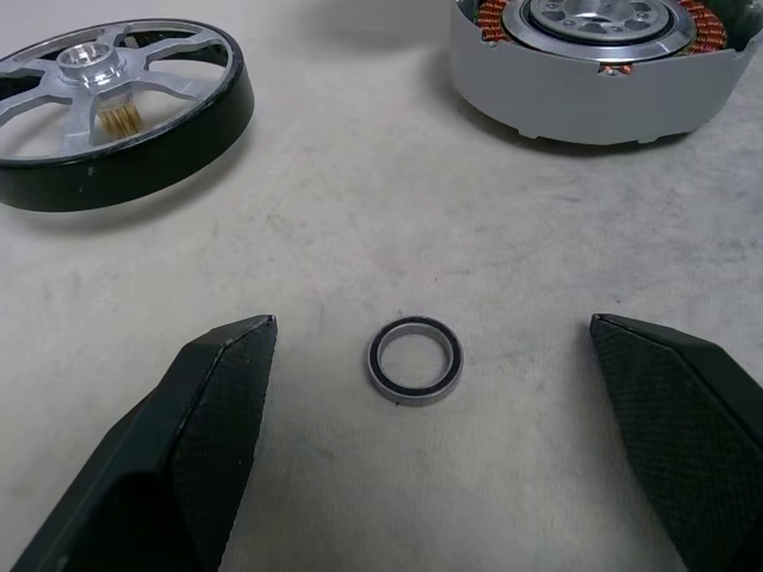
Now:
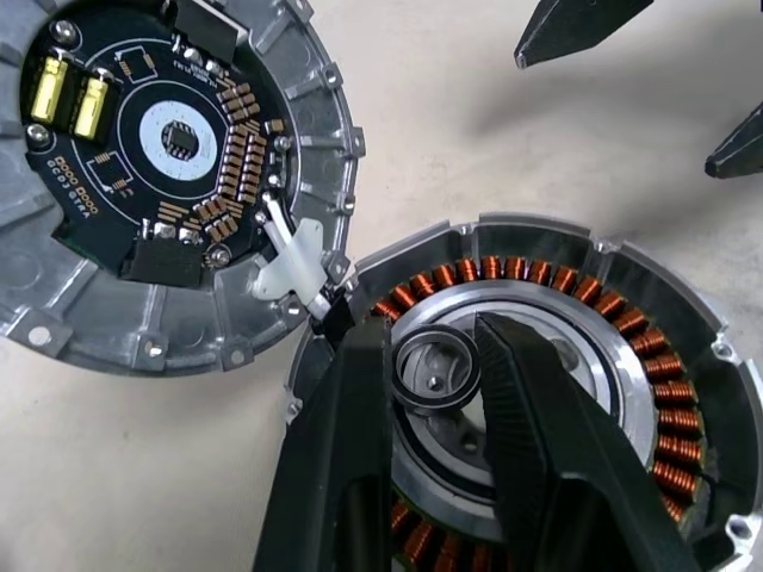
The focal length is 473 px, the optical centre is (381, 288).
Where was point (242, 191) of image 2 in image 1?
out of view
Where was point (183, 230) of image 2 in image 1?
out of view
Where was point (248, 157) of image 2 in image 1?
out of view
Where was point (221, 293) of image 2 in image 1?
out of view
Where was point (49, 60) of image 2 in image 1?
out of view
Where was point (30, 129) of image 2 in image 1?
out of view
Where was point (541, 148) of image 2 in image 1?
out of view
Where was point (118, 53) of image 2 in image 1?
out of view
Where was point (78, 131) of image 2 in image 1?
out of view
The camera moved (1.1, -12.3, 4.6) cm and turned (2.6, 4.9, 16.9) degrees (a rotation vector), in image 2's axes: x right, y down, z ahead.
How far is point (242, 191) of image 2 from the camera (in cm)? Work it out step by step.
In image 1: out of view, so can't triangulate
Estimated depth ≈ 10.4 cm
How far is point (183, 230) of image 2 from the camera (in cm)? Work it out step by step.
In image 1: out of view, so can't triangulate
Estimated depth ≈ 9.4 cm
